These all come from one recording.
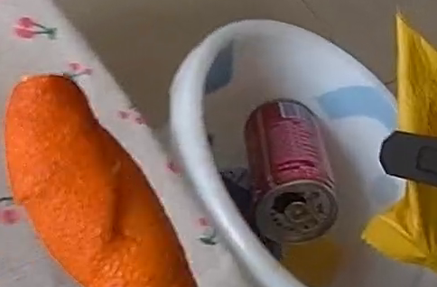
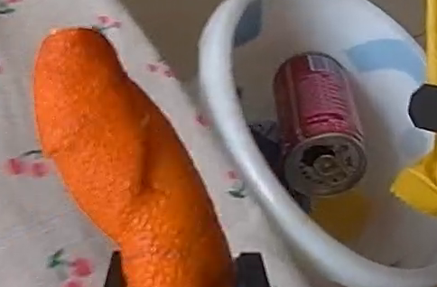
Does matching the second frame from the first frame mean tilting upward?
no
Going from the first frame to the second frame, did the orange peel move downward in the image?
no
